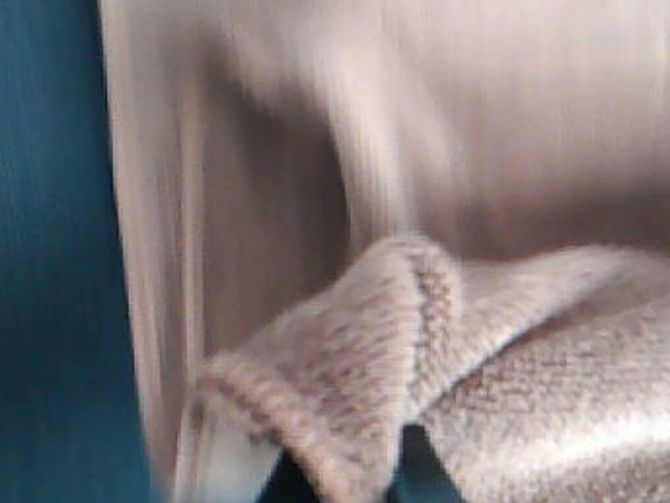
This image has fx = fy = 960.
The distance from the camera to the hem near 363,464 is 10 centimetres.
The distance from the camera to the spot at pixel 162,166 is 18 centimetres.
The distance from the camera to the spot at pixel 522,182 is 19 centimetres.
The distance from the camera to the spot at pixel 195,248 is 18 centimetres.
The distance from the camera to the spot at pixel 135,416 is 19 centimetres.
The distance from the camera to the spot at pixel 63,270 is 18 centimetres.
